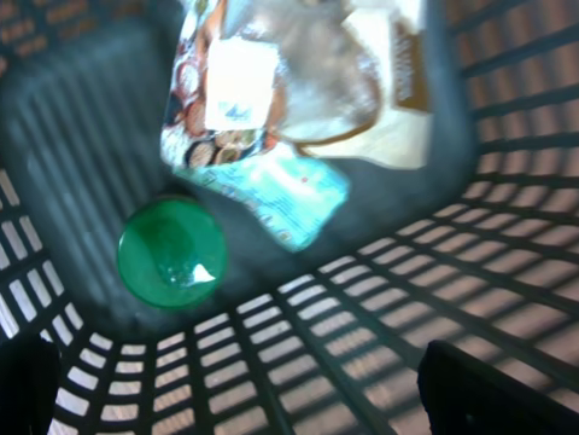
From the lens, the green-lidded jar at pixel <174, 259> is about 0.230 m away.
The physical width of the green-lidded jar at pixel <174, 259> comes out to 0.062 m.
